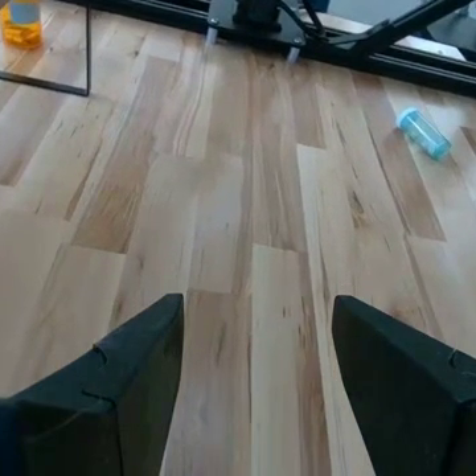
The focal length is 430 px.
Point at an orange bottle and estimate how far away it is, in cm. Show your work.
Pixel: (20, 24)
Opposite edges: (0, 24), (41, 24)
Size in the image = 41 - 0 = 41 px
Actual size: about 3.8 cm
Depth = focal length * actual size / size in the image = 430 * 3.8 / 41 = 39.9 cm
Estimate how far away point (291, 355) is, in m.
0.27
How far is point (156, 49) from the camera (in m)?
0.49
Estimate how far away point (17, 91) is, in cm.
38.8
